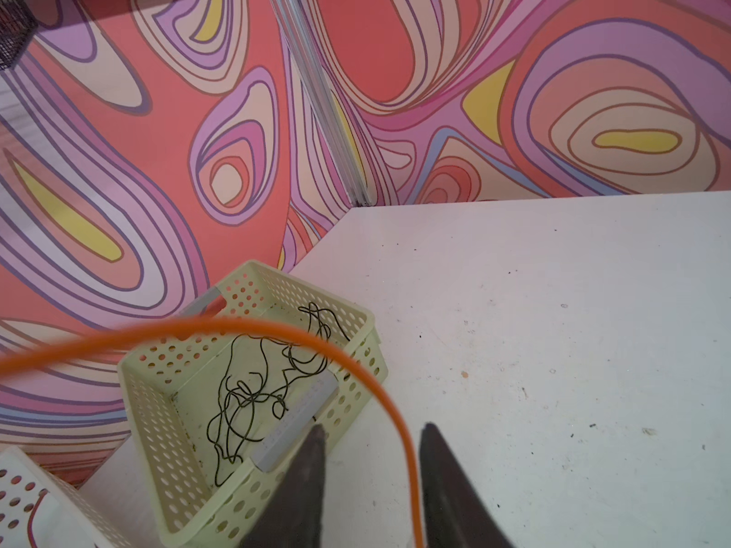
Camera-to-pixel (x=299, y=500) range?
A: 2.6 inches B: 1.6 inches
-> A
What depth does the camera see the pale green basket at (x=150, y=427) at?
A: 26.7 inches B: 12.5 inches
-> B
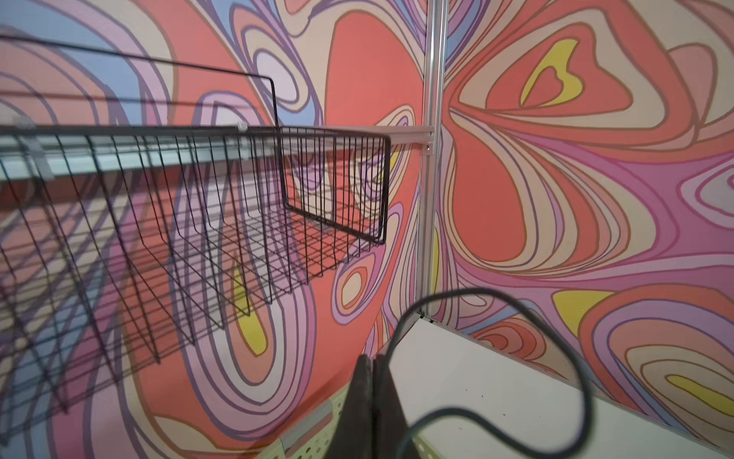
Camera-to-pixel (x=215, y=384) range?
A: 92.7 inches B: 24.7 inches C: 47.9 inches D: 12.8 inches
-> D
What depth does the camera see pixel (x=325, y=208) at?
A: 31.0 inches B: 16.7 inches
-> B
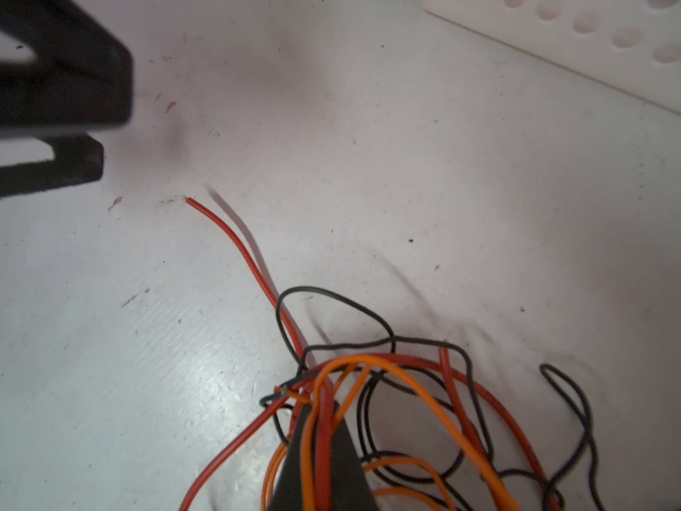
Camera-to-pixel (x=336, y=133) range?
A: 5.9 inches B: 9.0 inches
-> A
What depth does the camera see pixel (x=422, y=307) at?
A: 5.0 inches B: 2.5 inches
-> A
